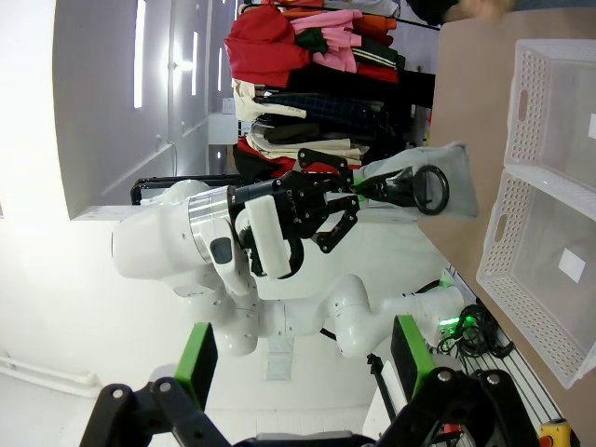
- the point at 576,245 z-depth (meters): 0.381
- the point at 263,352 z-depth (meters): 2.398
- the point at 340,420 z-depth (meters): 2.753
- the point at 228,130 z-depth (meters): 6.193
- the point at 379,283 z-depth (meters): 2.128
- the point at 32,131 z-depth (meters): 1.601
